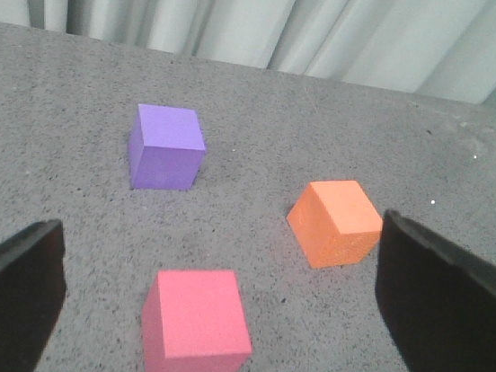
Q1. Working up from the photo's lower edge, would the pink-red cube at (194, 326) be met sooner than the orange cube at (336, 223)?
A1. yes

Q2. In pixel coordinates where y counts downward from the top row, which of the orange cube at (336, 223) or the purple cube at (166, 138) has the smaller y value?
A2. the purple cube

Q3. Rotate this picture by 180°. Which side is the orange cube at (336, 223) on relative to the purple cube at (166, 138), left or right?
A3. left

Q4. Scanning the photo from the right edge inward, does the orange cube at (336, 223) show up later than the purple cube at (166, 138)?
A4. no

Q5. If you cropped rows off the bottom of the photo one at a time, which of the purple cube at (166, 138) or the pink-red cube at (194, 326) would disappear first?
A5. the pink-red cube

